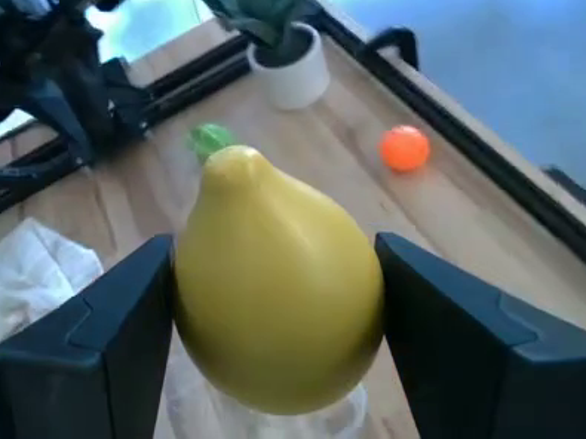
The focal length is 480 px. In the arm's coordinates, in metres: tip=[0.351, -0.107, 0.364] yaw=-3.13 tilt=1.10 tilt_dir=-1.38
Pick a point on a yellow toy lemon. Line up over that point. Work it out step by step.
Yellow toy lemon: at (276, 267)
Going straight down, the gripper lands at: (276, 256)
Offset right in the image ≈ 0.005 m
Offset up in the image ≈ -0.014 m
Image right, in the arm's axes = (cos(yaw), sin(yaw)) = (cos(-3.13), sin(-3.13)) = (-1.000, -0.012)
Image up, in the arm's axes = (-sin(yaw), cos(yaw)) = (0.012, -1.000)
Move = offset right · image right + offset up · image up = 0.005 · (-1.000, -0.012) + (-0.014) · (0.012, -1.000) = (-0.005, 0.014) m
Target = tip + move = (0.351, -0.107) + (-0.005, 0.014) = (0.346, -0.093) m
Length of the move = √((-0.005)² + 0.014²) = 0.015 m
Already lined up (within 0.02 m)? 0.015 < 0.02, so yes
